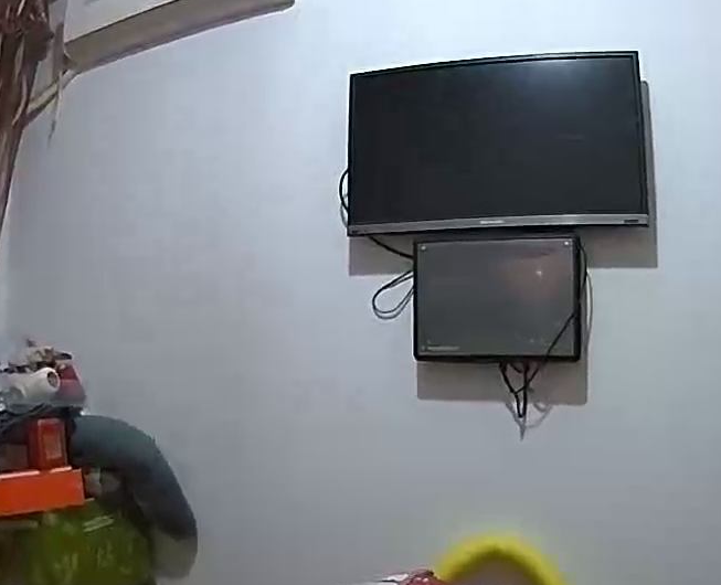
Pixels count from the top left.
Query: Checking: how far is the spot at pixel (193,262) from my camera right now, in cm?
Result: 196.1cm
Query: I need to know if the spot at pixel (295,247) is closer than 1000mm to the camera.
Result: no
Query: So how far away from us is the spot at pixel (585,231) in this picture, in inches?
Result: 61.8in
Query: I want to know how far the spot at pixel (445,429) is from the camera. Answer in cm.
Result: 165.1cm
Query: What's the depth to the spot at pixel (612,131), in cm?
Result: 150.5cm
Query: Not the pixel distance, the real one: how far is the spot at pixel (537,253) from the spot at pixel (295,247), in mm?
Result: 654mm
